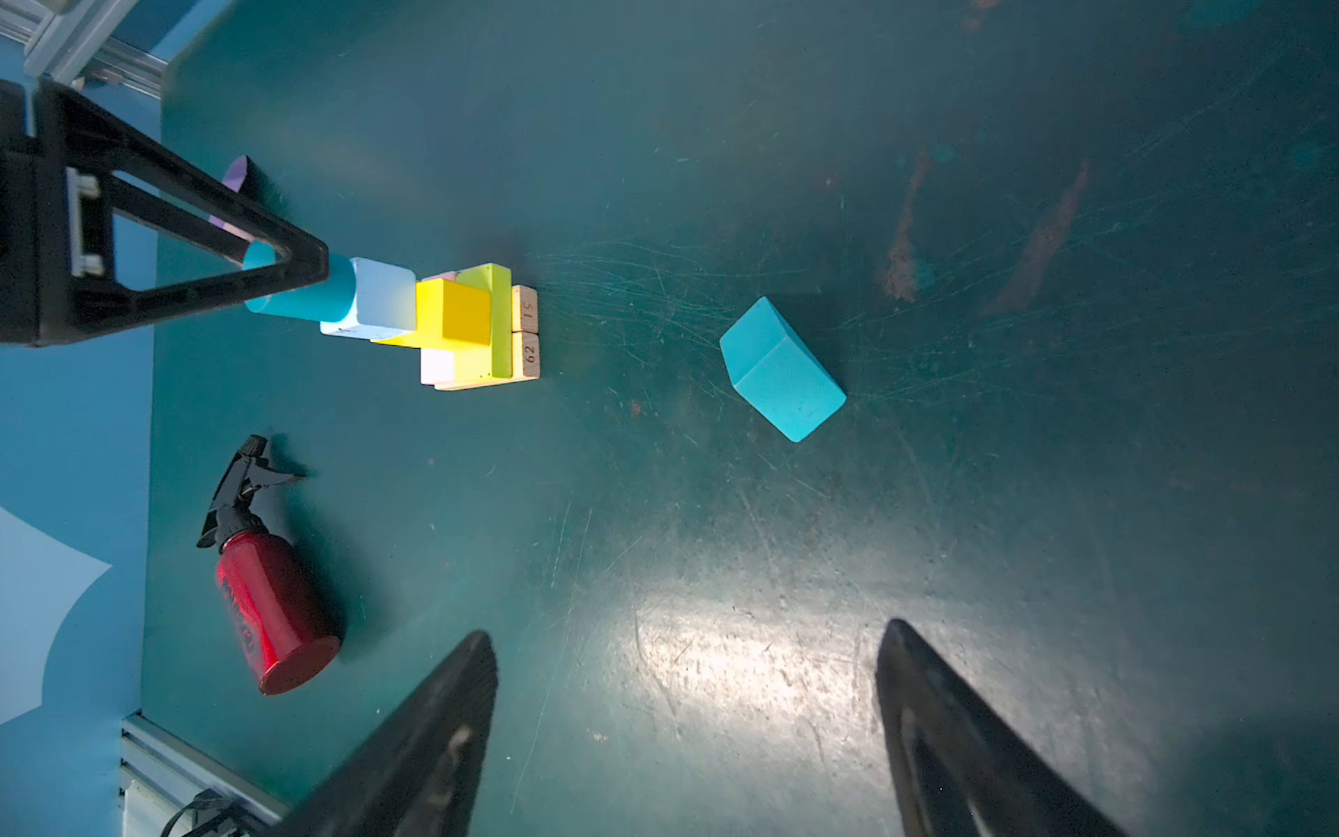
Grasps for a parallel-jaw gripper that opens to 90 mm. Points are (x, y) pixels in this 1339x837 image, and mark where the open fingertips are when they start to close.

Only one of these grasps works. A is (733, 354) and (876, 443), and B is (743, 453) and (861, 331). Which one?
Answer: B

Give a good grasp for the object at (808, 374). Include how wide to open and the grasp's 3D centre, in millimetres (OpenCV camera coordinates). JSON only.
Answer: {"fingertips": [[732, 408], [824, 324]], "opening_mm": 52, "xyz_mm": [44, -7, 206]}

